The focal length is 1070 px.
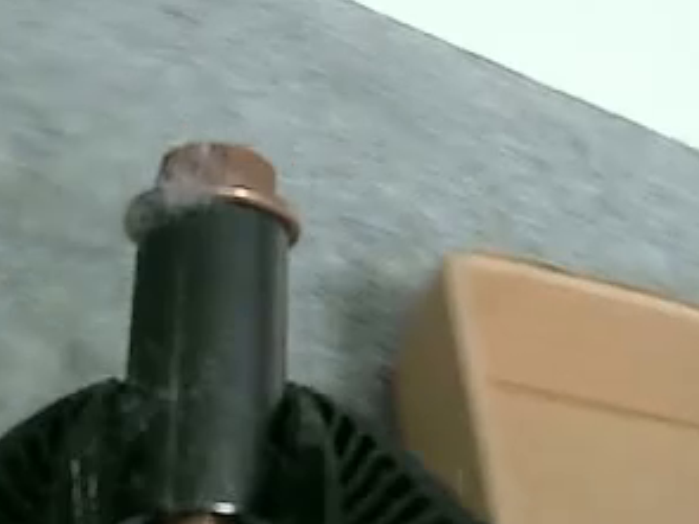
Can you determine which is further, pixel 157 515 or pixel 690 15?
pixel 690 15

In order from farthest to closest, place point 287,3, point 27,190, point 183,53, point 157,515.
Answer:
point 287,3, point 183,53, point 27,190, point 157,515

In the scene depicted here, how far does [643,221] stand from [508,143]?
5.6 cm

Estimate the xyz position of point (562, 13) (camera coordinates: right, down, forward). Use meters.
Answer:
(0.086, -0.100, 0.435)

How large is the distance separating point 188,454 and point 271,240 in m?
0.027

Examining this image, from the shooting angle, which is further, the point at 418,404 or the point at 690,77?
the point at 690,77

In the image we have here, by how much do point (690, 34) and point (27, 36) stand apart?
258mm

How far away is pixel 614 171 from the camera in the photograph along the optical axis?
41.9 cm

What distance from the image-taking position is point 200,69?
1.194ft

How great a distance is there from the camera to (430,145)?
1.261 ft

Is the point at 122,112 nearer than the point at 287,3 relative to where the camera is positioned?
Yes

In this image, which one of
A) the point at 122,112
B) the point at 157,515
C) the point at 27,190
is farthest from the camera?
the point at 122,112

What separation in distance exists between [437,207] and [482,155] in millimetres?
44

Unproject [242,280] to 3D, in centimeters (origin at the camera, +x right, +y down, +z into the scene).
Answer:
(-1.2, 0.2, 12.0)

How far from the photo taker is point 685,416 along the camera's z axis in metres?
0.315

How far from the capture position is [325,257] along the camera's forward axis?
316mm

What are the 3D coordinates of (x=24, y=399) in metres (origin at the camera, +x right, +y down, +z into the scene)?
(-0.073, 0.031, 0.237)

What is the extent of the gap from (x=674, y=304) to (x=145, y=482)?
20.9cm

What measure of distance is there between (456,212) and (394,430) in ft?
0.347

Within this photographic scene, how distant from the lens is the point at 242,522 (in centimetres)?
11.5

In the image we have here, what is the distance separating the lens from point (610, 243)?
381mm

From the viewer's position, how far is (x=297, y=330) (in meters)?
0.289

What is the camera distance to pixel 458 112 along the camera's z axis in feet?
1.344
